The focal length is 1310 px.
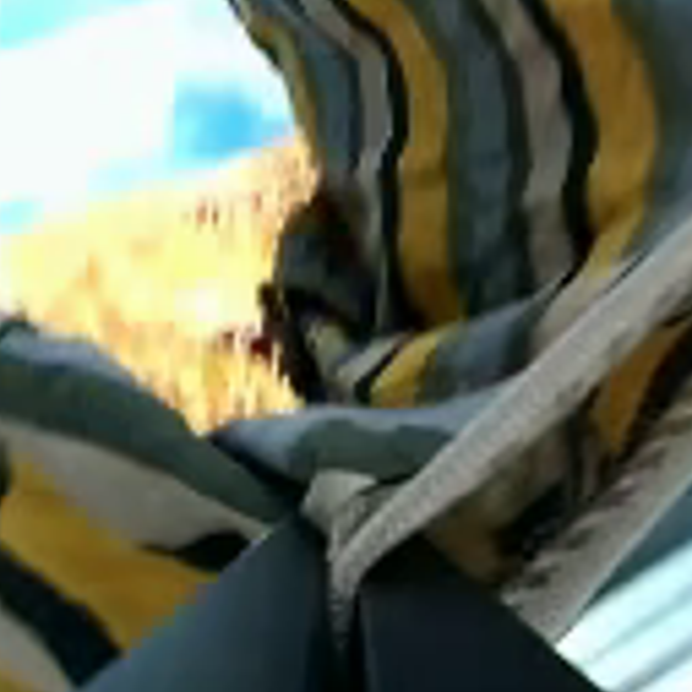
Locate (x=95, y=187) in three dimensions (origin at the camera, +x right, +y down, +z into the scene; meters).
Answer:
(-0.112, -0.070, 0.580)

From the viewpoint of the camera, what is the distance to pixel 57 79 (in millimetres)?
589

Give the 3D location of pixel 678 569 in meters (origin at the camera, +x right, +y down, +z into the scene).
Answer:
(0.155, 0.104, 0.616)

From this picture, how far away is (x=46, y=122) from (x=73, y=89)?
0.068ft

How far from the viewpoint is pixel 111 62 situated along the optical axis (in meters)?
0.599

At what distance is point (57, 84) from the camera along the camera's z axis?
589 millimetres

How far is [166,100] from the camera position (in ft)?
1.967

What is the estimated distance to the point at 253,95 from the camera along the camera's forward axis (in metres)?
0.609

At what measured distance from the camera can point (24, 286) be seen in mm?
561

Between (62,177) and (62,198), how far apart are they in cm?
1.0

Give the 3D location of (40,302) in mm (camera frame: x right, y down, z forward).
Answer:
(-132, -19, 562)

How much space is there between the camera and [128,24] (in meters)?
0.606

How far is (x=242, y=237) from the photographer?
1.941 feet

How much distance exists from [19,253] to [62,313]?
3.3cm

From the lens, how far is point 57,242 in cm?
56.9
